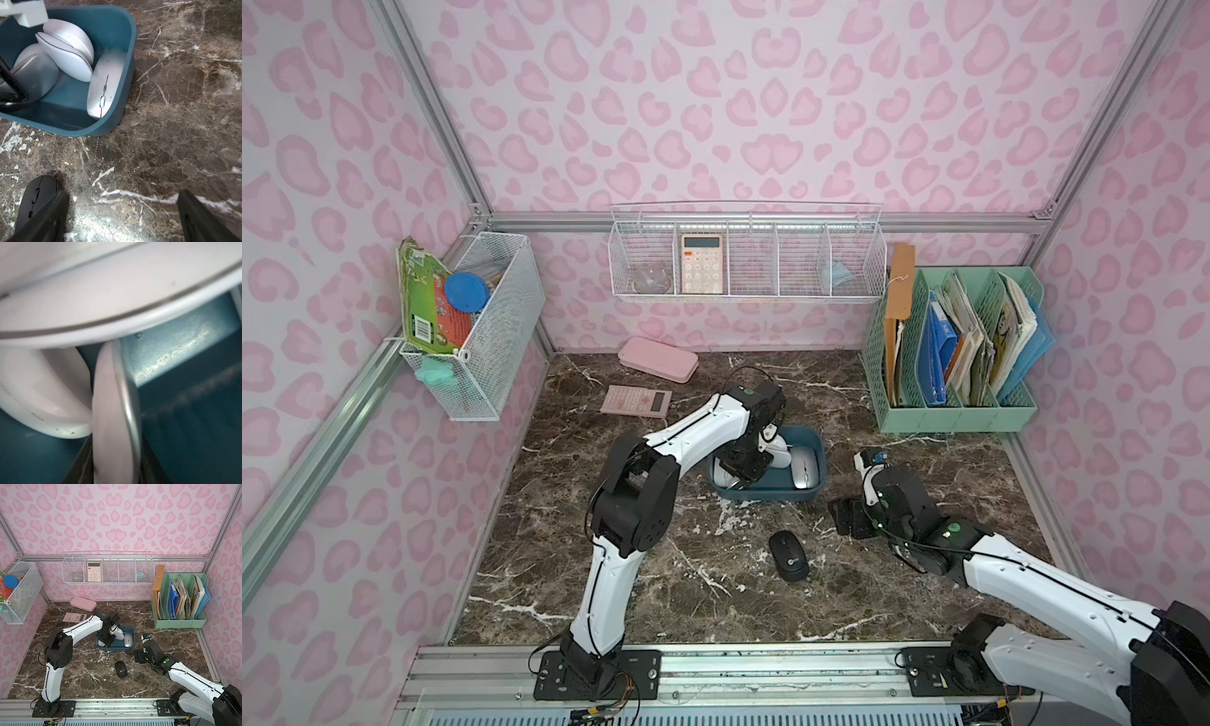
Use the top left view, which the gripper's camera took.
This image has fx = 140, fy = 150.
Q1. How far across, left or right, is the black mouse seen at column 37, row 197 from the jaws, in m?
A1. left by 0.11 metres

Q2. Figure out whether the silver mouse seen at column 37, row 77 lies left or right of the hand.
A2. left

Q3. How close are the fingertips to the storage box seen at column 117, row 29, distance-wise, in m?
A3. ~0.20 metres

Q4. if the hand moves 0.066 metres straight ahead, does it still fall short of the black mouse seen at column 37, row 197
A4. no

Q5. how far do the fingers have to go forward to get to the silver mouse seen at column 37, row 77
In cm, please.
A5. ~15 centimetres

